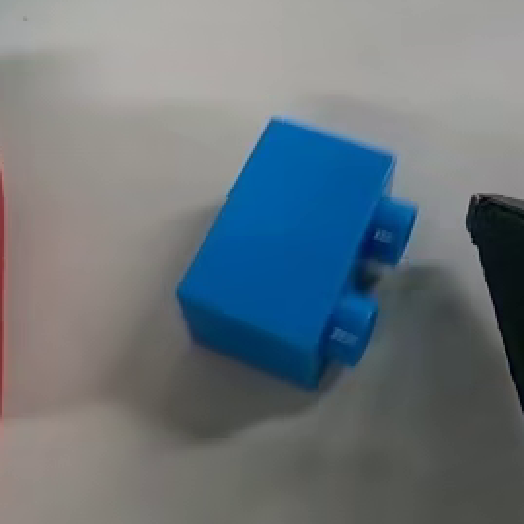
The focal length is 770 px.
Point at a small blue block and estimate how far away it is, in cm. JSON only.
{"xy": [291, 248], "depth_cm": 10.5}
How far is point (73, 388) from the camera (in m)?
0.114
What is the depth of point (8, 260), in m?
0.127
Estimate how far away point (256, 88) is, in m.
0.139
